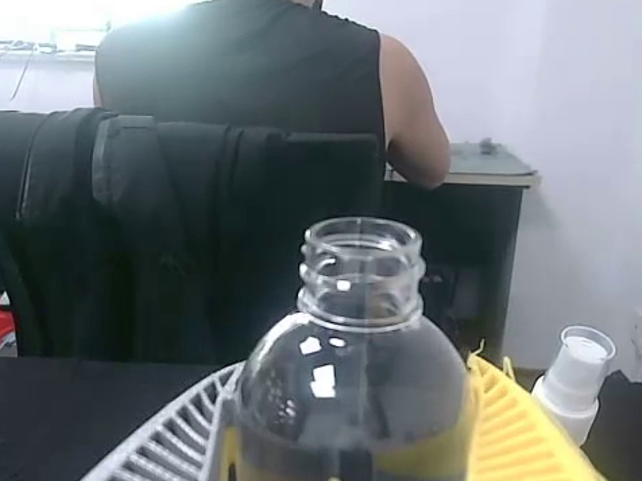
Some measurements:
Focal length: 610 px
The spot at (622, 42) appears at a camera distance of 65.3 inches.
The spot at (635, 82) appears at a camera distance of 65.6 inches.
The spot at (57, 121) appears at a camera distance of 26.7 inches.
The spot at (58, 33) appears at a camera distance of 74.5 inches.
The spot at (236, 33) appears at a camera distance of 29.9 inches.
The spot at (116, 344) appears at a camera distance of 28.3 inches.
